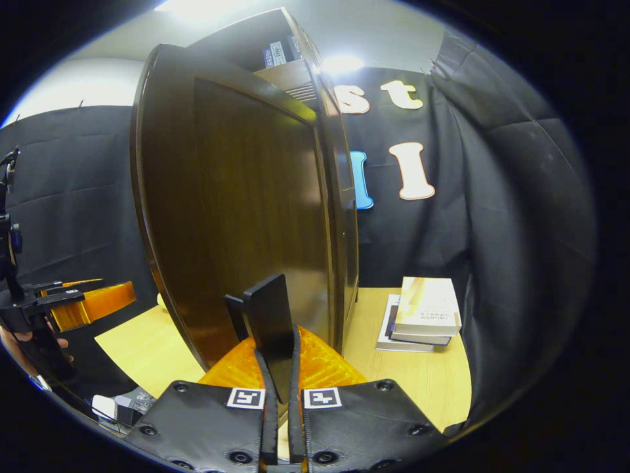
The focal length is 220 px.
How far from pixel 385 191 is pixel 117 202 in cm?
65.3

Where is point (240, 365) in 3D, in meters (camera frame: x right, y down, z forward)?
(-0.031, 0.066, 0.073)

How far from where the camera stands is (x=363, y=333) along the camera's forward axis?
0.230 metres

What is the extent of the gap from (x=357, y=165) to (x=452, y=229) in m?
0.237

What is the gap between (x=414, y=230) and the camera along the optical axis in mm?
383

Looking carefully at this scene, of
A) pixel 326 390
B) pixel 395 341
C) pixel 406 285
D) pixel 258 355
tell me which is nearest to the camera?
pixel 326 390

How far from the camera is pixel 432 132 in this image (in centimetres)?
33.3

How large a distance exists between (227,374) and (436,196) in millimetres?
426

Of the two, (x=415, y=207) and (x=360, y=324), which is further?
(x=415, y=207)

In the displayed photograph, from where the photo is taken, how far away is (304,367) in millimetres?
77

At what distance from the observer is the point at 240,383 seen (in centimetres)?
6.0

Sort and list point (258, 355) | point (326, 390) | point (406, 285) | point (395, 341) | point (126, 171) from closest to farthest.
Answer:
point (326, 390), point (258, 355), point (395, 341), point (406, 285), point (126, 171)

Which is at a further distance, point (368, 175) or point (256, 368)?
point (368, 175)

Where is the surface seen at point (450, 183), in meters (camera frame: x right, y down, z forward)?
(0.268, -0.115, 0.337)

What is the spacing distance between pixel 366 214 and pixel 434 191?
0.153 metres

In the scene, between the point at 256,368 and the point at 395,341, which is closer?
the point at 256,368

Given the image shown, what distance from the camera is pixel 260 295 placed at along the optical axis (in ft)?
0.277

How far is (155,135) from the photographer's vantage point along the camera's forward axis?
0.057m

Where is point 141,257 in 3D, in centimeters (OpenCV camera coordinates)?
(-45.0, 6.0, 41.0)

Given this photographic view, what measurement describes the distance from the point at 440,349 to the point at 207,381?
225 mm

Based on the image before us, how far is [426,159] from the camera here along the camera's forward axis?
0.350 metres

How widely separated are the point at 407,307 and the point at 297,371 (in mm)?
163

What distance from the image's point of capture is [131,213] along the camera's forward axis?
381mm
